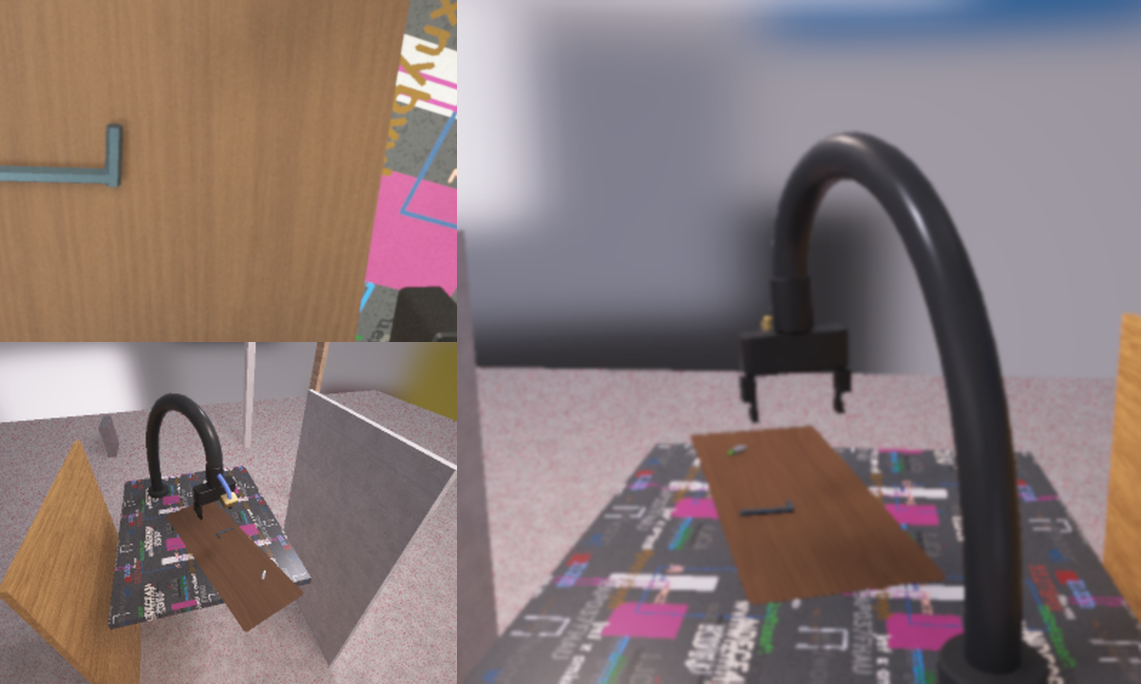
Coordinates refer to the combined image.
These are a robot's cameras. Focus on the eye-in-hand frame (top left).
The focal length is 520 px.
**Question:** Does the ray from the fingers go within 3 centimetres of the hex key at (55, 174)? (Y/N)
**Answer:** N

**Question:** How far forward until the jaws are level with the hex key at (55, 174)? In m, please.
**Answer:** 0.114

